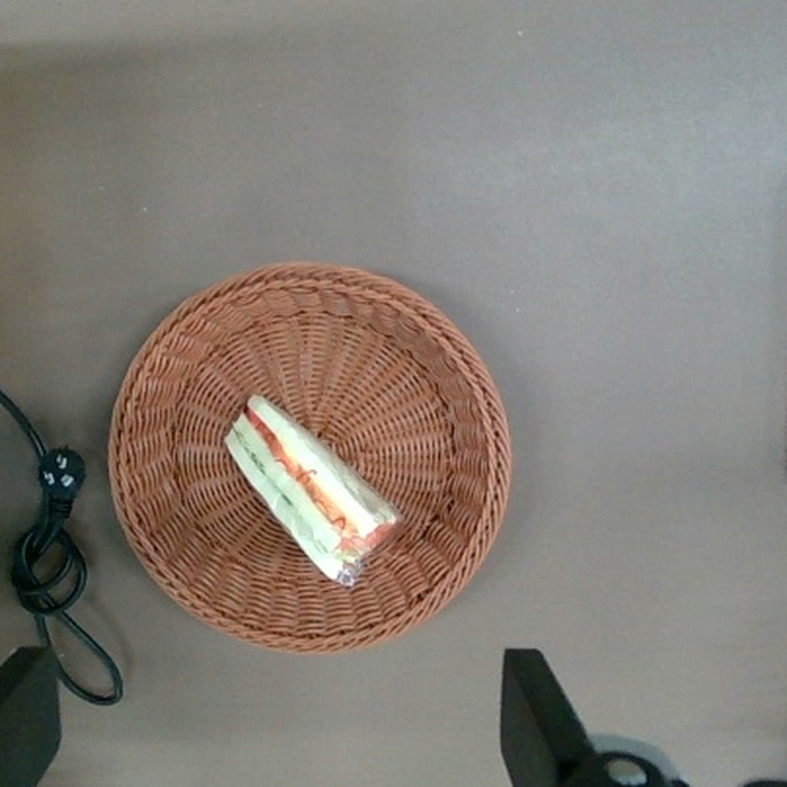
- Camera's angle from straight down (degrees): 10
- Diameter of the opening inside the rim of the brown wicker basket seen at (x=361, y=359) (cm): 27.3
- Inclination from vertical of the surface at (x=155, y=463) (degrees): 32
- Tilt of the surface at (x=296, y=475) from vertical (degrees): 50
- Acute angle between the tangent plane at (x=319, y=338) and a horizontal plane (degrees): 3
